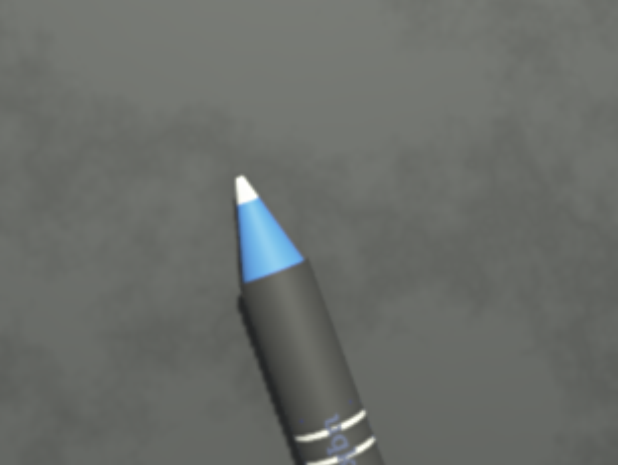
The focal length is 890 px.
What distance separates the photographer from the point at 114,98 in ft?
0.434

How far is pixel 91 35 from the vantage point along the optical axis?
0.132 metres

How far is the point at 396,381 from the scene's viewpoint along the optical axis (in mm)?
134

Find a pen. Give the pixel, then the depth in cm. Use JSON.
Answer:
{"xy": [320, 399], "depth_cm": 12.3}

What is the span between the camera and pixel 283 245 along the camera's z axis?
125mm

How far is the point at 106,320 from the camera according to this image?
131mm

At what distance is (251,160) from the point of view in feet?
0.438

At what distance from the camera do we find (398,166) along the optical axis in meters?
0.135
